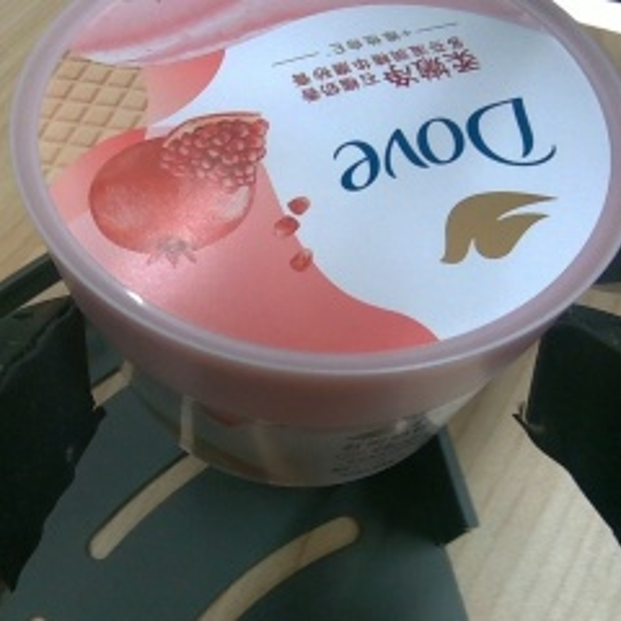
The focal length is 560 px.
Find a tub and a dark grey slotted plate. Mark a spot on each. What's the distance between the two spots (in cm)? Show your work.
Tub: at (319, 195), depth ~ 7.1 cm
Dark grey slotted plate: at (228, 544), depth ~ 16.6 cm
Gap across the image ~ 8.5 cm
Depth gap = 16.6 - 7.1 = 9.5 cm
Distance = sqrt(gap across the image**2 + depth gap**2) = sqrt(8.5**2 + 9.5**2) = 12.7 cm
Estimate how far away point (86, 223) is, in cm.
7.0
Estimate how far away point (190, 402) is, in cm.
7.8
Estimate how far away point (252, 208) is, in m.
0.070
